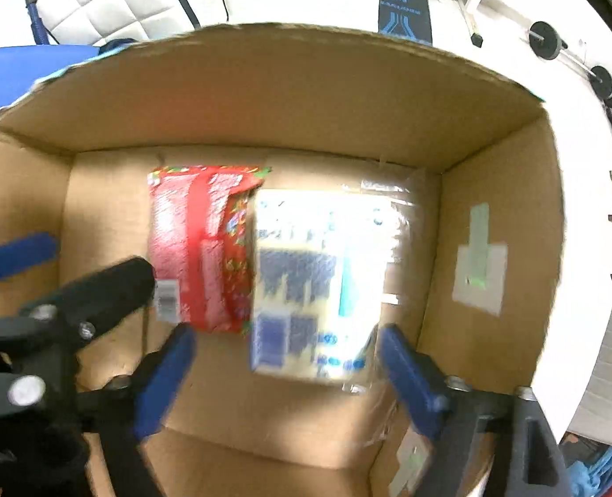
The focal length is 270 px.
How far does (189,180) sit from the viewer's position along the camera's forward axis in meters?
0.162

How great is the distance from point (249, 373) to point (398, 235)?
14.2 centimetres

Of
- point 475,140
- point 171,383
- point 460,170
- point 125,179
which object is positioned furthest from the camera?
point 125,179

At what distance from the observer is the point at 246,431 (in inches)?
7.07

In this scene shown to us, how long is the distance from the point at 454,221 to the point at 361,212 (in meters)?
0.066

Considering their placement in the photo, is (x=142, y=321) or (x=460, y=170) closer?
(x=460, y=170)

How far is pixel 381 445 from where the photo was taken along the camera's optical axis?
0.173 metres

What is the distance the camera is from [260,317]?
132mm

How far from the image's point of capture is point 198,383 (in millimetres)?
182

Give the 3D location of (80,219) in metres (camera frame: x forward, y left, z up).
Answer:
(0.180, 0.199, 0.026)

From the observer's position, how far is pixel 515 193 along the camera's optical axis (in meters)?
0.093

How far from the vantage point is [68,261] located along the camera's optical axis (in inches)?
7.07

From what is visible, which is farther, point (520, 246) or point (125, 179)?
point (125, 179)

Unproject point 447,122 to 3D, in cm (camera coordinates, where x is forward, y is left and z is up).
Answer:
(10.6, -6.8, 5.9)

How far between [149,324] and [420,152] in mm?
230

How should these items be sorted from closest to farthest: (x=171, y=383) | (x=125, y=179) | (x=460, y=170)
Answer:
(x=171, y=383) → (x=460, y=170) → (x=125, y=179)

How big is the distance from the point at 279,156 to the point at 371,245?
88mm

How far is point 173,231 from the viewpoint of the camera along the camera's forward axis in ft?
0.524

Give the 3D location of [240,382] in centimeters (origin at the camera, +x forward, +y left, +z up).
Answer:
(18.1, 4.7, -10.0)

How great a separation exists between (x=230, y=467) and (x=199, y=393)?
0.069 meters

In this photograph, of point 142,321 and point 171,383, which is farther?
point 142,321

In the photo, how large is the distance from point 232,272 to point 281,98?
10.5 cm

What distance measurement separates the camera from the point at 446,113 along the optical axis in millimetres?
99
